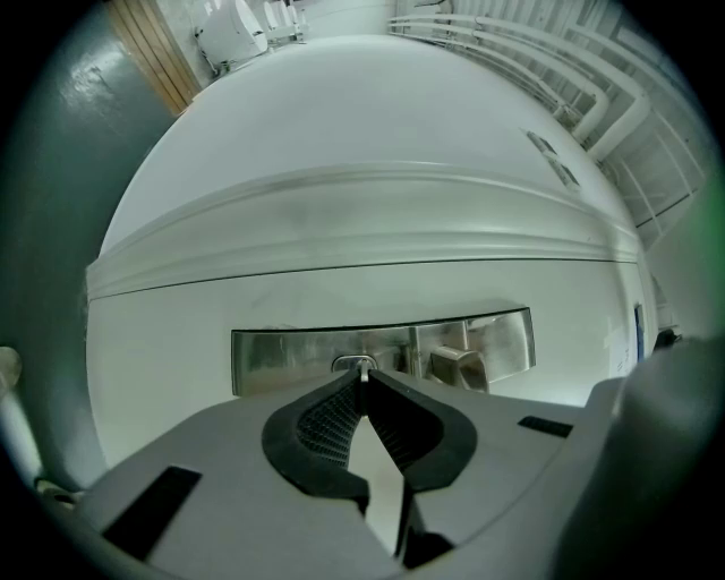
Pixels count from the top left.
Comparing how far the spot at <246, 331> and the spot at <253, 162> are from the camera, the nearer is the spot at <246, 331>.
Along the camera's viewing axis, the spot at <494, 196> is 16.2 centimetres out.
Between the spot at <431, 177> and the spot at <309, 355>, the lens is nearest to the spot at <309, 355>.
A straight line from the spot at <494, 196> to the spot at <394, 167> would be 12.6 centimetres long.
